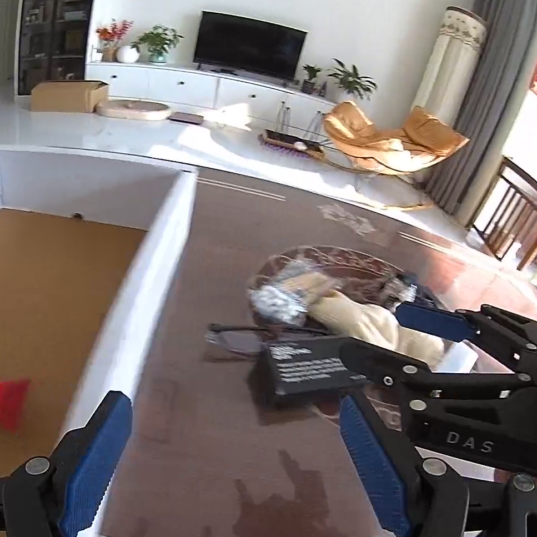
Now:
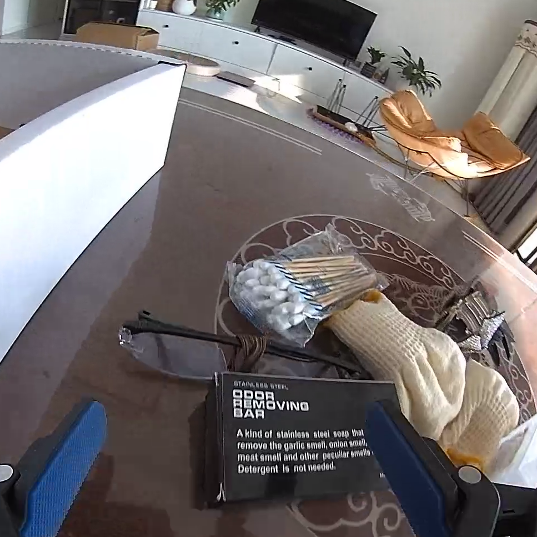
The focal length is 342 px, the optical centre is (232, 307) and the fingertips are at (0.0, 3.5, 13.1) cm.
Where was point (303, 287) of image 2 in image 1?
[293, 296]
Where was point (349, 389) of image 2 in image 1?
[328, 340]
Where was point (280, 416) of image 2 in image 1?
[297, 356]
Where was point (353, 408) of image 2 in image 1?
[332, 347]
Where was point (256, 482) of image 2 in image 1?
[294, 386]
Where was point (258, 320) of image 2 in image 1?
[272, 317]
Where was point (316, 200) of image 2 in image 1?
[288, 237]
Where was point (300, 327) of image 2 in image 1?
[296, 317]
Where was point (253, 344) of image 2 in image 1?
[275, 328]
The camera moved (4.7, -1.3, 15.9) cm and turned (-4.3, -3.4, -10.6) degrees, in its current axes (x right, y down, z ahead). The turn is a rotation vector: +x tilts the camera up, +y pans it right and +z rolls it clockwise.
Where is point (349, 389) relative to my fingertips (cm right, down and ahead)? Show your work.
Same point in image 1: (328, 340)
Lens distortion: small
Corrected for the turn = (328, 340) rotated by (4.3, 3.4, 10.6) degrees = (344, 334)
Disparity in y = 334 − 389 = -55 px
Pixels from centre = 334 − 307 = 27 px
Depth = (focal length × move down − pixels from centre × move ahead) ÷ disparity = (342 × (-1.3) − 27 × 15.9) ÷ (-55) = (-444.6 − 429.3) ÷ (-55) = -873.9 ÷ (-55) = 15.9 cm
Right of the camera ≈ 5.7 cm
Down from the camera ≈ 4.1 cm
Offset = (right, down, depth) − fingertips = (5.7, 4.1, 15.9) − (0.0, 3.5, 13.1) = (5.7, 0.6, 2.8) cm
Between the fingers? no
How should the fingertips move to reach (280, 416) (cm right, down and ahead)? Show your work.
Same point in image 1: (297, 356)
Lens distortion: small
Corrected for the turn = (297, 356) rotated by (4.3, 3.4, 10.6) degrees = (310, 344)
Disparity in y = 344 − 416 = -72 px
Pixels from centre = 344 − 307 = 37 px
Depth = (focal length × move down − pixels from centre × move ahead) ÷ disparity = (342 × (-1.3) − 37 × 15.9) ÷ (-72) = (-444.6 − 588.3) ÷ (-72) = -1032.9 ÷ (-72) = 14.3 cm
Right of the camera ≈ 2.1 cm
Down from the camera ≈ 4.8 cm
Offset = (right, down, depth) − fingertips = (2.1, 4.8, 14.3) − (0.0, 3.5, 13.1) = (2.1, 1.3, 1.2) cm
Between the fingers? maybe
